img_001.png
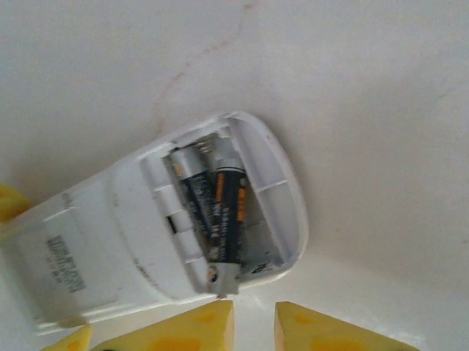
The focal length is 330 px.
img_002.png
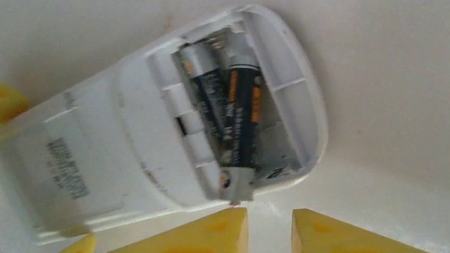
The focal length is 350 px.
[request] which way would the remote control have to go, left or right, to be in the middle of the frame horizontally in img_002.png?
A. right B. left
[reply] A
